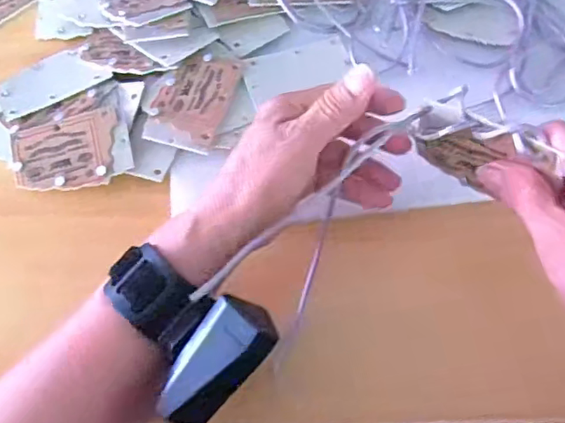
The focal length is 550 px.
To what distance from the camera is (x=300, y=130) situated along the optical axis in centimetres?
29.4

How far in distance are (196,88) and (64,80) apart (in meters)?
0.105

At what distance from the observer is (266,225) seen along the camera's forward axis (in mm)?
301

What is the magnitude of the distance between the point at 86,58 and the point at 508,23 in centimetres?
33.4

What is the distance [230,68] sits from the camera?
1.362 ft

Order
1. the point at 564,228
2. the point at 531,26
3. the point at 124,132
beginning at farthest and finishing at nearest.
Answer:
the point at 531,26 → the point at 124,132 → the point at 564,228

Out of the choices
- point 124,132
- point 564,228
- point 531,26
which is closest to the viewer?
point 564,228

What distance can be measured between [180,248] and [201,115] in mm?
139

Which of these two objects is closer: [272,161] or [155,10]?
[272,161]

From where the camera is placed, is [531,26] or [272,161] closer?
[272,161]

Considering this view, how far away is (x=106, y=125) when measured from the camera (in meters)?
0.390

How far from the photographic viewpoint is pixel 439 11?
440 millimetres

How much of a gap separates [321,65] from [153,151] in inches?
5.73

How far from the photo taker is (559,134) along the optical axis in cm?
28.5

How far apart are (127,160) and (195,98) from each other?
68 millimetres

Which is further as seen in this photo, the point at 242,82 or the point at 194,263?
the point at 242,82

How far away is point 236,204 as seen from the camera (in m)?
0.293

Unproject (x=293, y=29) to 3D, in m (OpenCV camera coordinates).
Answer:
(0.008, -0.146, 0.437)

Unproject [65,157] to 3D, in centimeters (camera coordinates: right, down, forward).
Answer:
(-15.5, -3.9, 38.6)

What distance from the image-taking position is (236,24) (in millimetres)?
432

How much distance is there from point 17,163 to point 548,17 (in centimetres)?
42.1

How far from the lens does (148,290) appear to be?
11.29 inches

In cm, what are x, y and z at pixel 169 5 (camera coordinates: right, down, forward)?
(-8.9, -16.3, 42.5)
